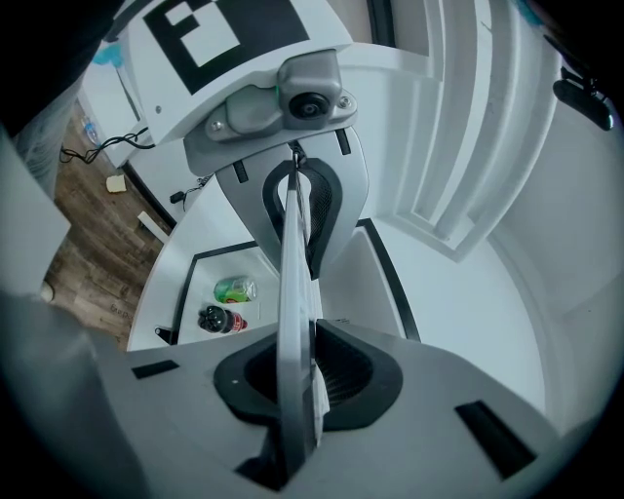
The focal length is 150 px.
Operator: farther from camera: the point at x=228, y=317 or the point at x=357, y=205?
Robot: My answer is the point at x=228, y=317.
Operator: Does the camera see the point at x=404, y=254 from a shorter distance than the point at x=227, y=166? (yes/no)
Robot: No.
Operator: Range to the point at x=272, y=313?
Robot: About 42.1 cm from the camera.
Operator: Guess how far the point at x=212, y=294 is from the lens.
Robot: Approximately 34.1 cm.
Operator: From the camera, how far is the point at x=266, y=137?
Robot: Looks like 6.8 cm.
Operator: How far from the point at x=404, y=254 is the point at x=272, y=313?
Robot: Roughly 89.0 cm.
